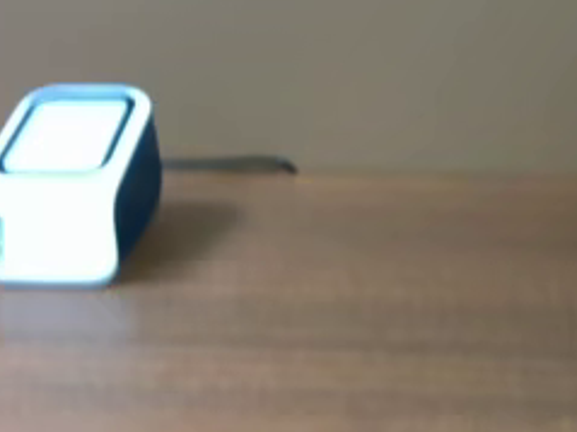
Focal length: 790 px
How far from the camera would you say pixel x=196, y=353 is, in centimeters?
43 cm
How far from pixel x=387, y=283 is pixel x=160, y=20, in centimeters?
27 cm
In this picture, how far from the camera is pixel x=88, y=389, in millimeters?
417 mm
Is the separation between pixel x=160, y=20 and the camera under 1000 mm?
yes
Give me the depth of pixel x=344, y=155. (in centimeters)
62 cm
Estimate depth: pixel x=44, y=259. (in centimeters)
51 cm
